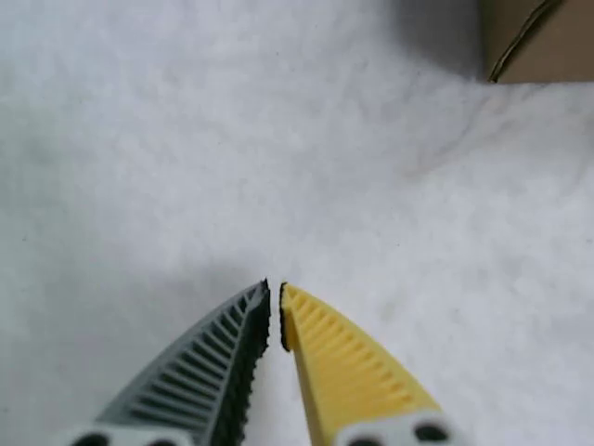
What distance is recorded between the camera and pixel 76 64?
15.7 cm

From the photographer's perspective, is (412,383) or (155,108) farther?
(155,108)

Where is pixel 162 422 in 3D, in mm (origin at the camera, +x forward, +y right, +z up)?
(80, -26, -38)

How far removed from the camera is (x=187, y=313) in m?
0.14

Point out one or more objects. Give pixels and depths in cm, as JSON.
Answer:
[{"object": "box", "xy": [534, 42], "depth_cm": 12.2}]

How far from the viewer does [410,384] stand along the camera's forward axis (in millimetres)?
91

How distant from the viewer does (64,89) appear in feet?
0.51

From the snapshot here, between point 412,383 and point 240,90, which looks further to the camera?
point 240,90

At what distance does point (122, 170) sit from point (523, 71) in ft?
0.46

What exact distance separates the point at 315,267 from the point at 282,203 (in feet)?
0.08

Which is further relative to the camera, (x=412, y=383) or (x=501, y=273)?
(x=501, y=273)

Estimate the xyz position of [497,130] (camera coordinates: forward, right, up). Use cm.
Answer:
(14.6, 6.9, 3.2)

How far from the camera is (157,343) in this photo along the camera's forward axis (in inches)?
5.38

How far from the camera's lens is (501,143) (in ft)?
0.48

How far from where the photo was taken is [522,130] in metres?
0.15

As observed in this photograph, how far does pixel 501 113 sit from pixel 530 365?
0.08m

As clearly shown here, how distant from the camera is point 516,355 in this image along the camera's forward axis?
0.13m

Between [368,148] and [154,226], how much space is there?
0.258ft
